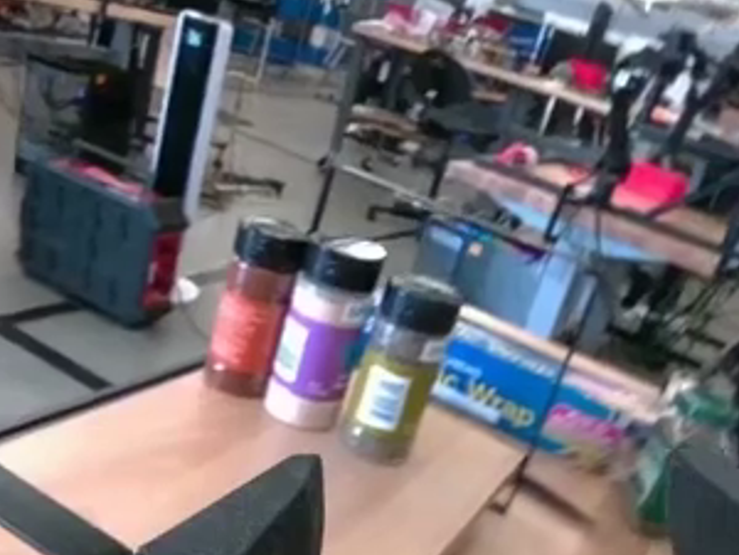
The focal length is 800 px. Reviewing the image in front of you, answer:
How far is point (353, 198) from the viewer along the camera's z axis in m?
4.25

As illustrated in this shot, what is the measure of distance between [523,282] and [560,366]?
1742 millimetres

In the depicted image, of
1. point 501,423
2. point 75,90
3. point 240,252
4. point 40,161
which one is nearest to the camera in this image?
point 240,252

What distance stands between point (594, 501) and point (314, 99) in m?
4.29

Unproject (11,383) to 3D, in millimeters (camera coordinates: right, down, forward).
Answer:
(-900, 269, 2040)

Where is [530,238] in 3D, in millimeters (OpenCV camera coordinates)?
(467, -111, 2301)

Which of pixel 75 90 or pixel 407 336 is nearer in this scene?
pixel 407 336

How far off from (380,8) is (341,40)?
28.0 centimetres

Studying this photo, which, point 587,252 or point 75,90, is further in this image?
point 75,90

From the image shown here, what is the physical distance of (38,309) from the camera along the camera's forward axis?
8.130ft

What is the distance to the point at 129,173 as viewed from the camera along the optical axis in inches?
109.22

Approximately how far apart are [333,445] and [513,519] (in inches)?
5.86

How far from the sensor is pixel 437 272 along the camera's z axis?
8.757ft

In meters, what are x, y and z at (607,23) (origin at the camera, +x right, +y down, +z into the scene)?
(1.238, -1.311, 4.195)

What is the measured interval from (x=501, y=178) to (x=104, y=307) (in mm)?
1293

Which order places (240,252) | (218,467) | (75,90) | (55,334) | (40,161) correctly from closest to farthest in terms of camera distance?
1. (218,467)
2. (240,252)
3. (55,334)
4. (40,161)
5. (75,90)

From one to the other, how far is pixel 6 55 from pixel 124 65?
2.010 ft

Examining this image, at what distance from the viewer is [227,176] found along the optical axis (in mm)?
4052

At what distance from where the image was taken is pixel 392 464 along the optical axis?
460 mm

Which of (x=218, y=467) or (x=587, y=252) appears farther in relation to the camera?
(x=587, y=252)

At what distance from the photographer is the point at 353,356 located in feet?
1.53

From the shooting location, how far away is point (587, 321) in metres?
2.53

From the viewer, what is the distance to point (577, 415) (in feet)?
2.06
